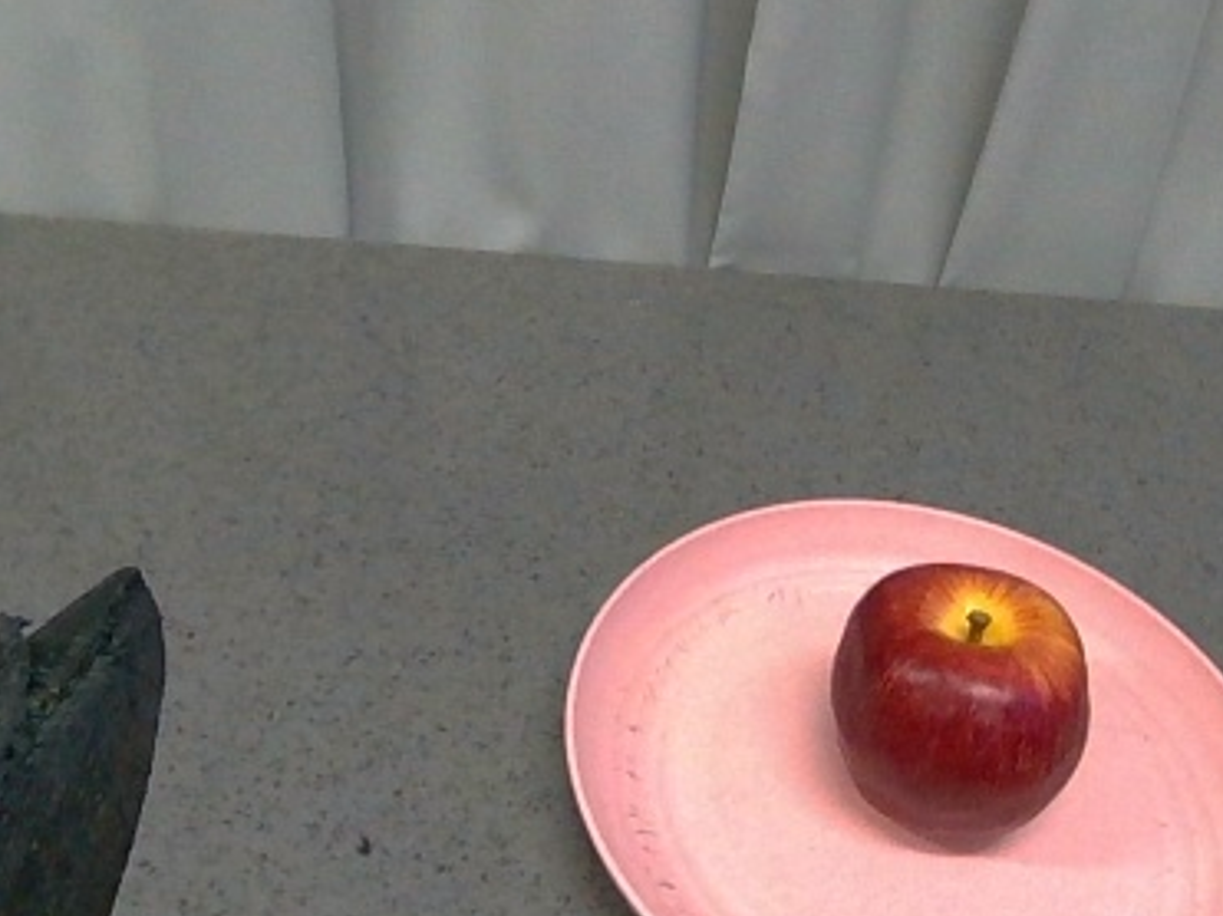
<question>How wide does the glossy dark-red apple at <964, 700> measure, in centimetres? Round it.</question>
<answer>About 7 cm across.</answer>
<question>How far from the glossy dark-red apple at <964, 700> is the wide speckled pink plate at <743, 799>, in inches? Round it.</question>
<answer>It's about 3 in.</answer>
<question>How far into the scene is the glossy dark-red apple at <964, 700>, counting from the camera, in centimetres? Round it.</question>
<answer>38 cm.</answer>
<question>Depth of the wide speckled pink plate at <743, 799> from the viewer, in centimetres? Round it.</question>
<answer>42 cm, roughly.</answer>
